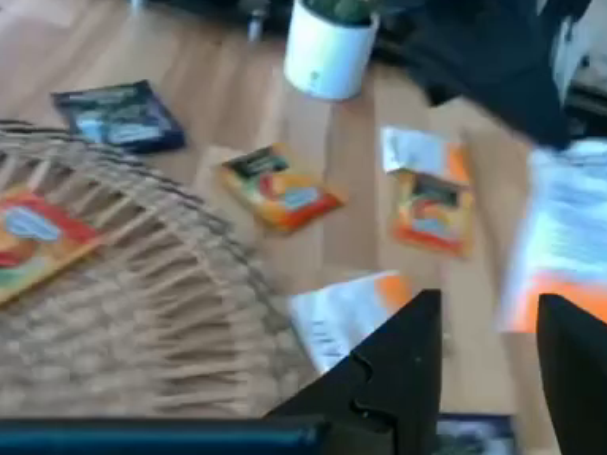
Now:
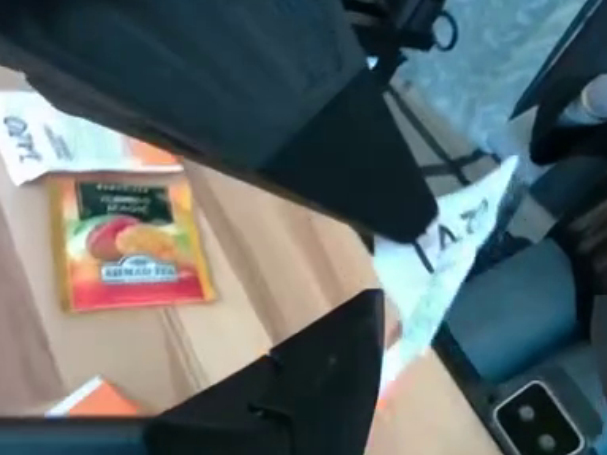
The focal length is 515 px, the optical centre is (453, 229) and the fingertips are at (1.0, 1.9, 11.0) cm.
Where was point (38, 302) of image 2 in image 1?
[381, 226]
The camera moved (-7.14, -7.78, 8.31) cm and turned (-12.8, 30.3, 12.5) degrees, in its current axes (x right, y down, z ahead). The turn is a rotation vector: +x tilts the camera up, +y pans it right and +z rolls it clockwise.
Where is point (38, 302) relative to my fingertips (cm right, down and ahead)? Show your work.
Match in image 1: (381, 226)
Lens distortion: small
Without the rotation = (381, 226) rotated by (12.8, -30.3, -12.5) degrees = (28, 147)
Parallax in y = 147 − 302 = -155 px
Pixels from centre = 147 − 229 = -82 px
Depth = (focal length × move down − pixels from centre × move ahead) / parallax = (515 × (-7.78) − (-82) × 8.31) / (-155) = (-4006.7 − (-681.42)) / (-155) = -3325.28 / (-155) = 21.5 cm
Right of the camera ≈ -17.6 cm
Down from the camera ≈ 3.1 cm
From the fingertips = (right, down, depth) − fingertips = (-17.6, 3.1, 21.5) − (1.0, 1.9, 11.0) = (-18.6, 1.2, 10.5) cm
Is that point where the fingertips would close? no
